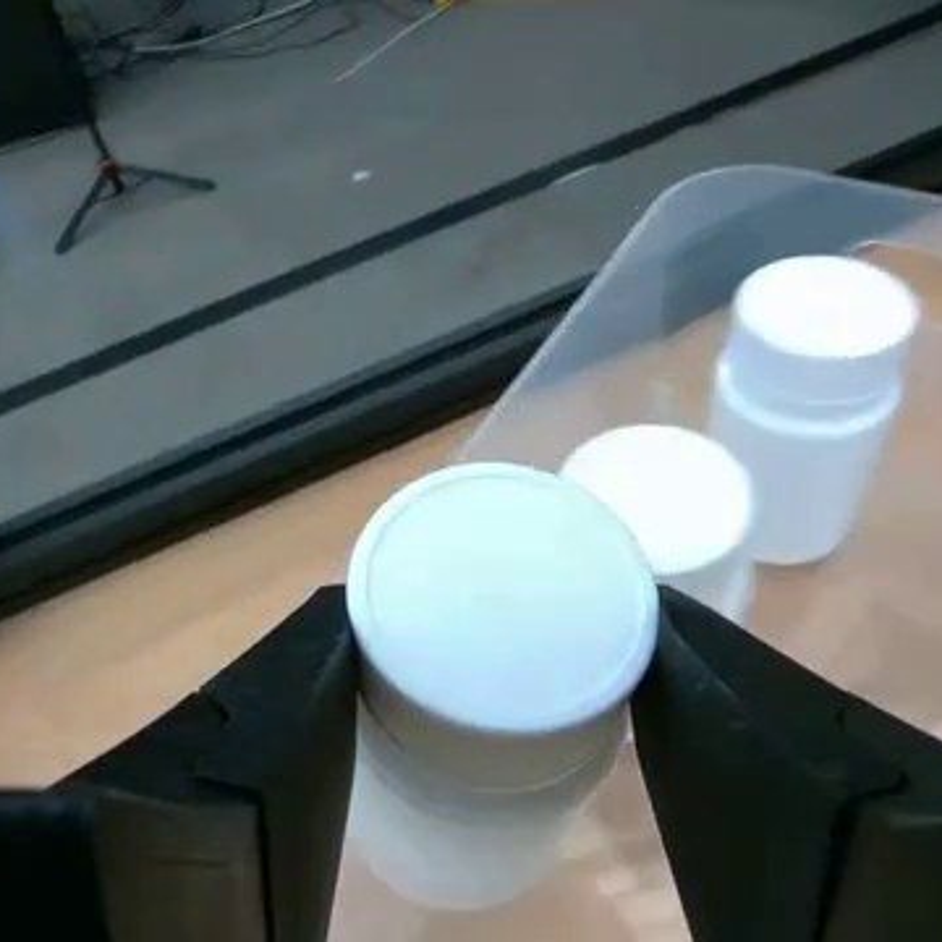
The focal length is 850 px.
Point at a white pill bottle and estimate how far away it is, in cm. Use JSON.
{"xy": [809, 378], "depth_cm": 17.3}
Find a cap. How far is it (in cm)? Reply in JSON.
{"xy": [825, 312], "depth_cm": 17.4}
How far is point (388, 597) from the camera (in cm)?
9.2
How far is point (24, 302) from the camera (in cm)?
176.0
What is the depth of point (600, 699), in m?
0.086
